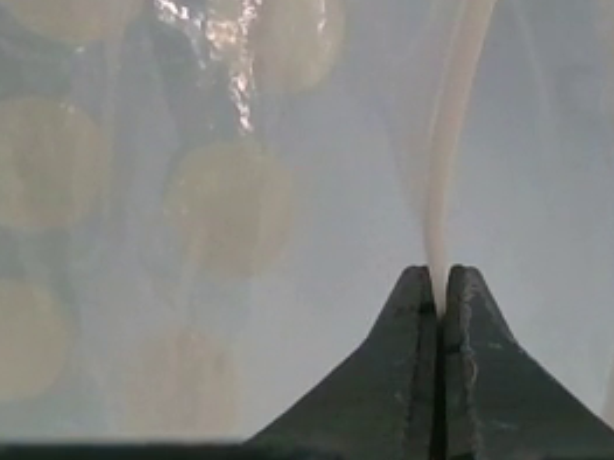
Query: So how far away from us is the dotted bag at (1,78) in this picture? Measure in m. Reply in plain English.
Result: From the viewpoint of this photo, the dotted bag at (1,78) is 0.23 m away.
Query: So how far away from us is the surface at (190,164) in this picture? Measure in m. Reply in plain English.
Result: From the viewpoint of this photo, the surface at (190,164) is 0.25 m away.
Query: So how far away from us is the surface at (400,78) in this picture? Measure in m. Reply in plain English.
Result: From the viewpoint of this photo, the surface at (400,78) is 0.27 m away.
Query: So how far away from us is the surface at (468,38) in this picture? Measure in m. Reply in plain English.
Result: From the viewpoint of this photo, the surface at (468,38) is 0.27 m away.
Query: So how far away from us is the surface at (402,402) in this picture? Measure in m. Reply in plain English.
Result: From the viewpoint of this photo, the surface at (402,402) is 0.09 m away.
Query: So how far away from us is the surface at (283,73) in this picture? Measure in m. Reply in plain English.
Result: From the viewpoint of this photo, the surface at (283,73) is 0.25 m away.
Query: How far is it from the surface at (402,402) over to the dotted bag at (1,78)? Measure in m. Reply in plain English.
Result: The surface at (402,402) and the dotted bag at (1,78) sit about 0.16 m from each other.
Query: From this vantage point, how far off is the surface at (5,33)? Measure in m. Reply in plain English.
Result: The estimated depth of the surface at (5,33) from the camera is 0.22 m.
